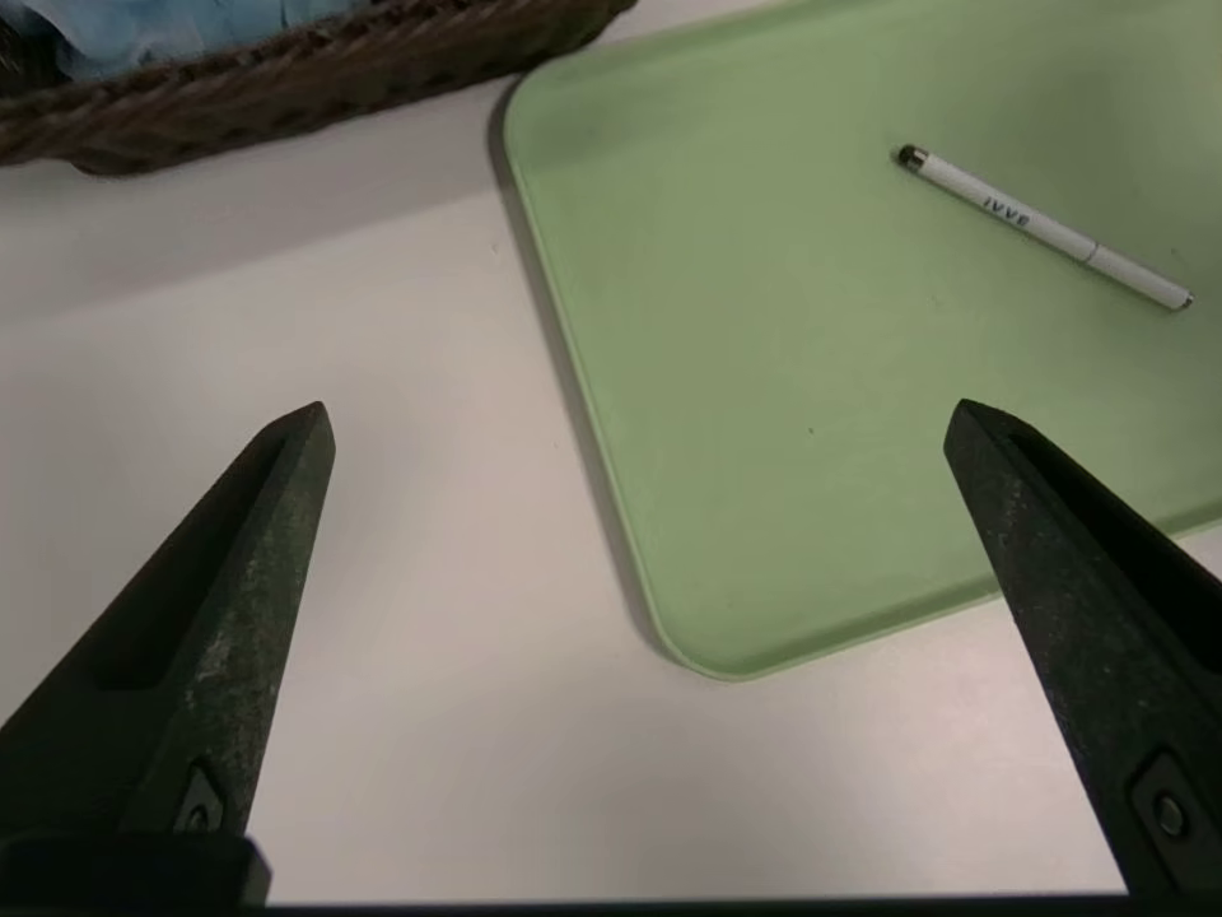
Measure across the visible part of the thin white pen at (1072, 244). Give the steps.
True span ≈ 13.9 cm
Edges: (900, 152), (1187, 305)
Apparent span = √((1187 − 900)² + (305 − 152)²) = 325 px
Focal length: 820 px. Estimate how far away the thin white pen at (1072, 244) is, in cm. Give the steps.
Depth = focal length × true span ÷ apparent span = 820 × 13.9 ÷ 325 = 35.1 cm
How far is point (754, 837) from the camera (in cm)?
32.7
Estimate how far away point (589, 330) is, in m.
0.35
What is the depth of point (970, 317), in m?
0.35
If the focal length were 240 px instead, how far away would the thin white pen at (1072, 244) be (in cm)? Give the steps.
Depth = focal length × true span ÷ apparent span = 240 × 13.9 ÷ 325 = 10.3 cm
